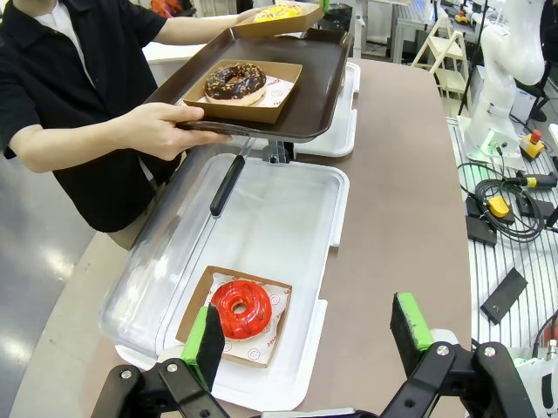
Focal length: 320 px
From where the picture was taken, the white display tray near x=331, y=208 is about 581 millimetres away.
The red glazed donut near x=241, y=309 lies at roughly 454 millimetres from the camera.
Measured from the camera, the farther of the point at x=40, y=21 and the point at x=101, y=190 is the point at x=101, y=190.
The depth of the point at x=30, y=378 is 1130 millimetres.
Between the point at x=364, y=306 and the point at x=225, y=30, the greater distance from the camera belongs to the point at x=225, y=30.
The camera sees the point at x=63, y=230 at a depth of 1744 millimetres.
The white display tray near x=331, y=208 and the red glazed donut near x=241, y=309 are 251 millimetres apart.
